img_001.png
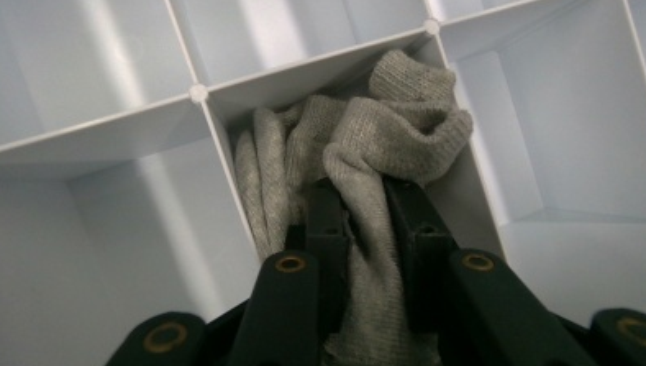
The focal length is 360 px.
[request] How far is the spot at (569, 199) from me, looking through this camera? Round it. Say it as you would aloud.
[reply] five inches
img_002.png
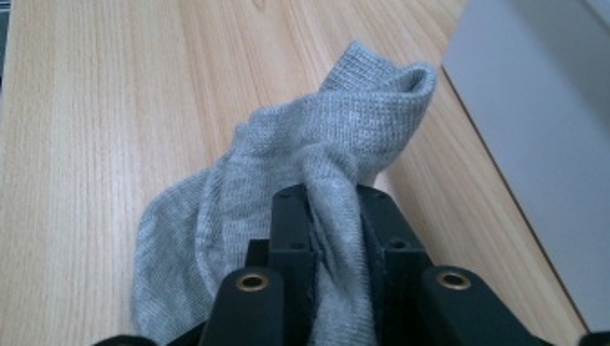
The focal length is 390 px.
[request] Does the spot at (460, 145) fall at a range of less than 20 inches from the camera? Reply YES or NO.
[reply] YES
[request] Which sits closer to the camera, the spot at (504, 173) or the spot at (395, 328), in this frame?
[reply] the spot at (395, 328)
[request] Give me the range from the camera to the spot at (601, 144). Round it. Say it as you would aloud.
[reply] five inches
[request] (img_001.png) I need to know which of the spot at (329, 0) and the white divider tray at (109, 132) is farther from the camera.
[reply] the spot at (329, 0)
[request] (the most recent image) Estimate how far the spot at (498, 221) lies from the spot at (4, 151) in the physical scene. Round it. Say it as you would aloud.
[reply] eight inches
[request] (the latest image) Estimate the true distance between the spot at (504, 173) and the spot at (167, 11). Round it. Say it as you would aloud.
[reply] seven inches
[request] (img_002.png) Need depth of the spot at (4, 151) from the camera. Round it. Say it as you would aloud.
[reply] six inches
